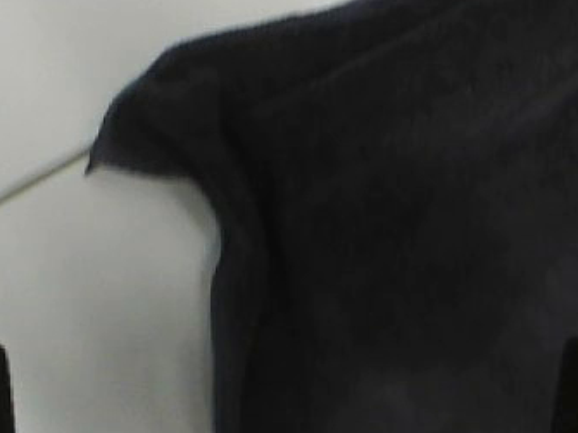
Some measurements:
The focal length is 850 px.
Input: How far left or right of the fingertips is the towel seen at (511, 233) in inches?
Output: Right: 2.9 inches
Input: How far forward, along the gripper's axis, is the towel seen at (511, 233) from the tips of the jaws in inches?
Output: 5.5 inches
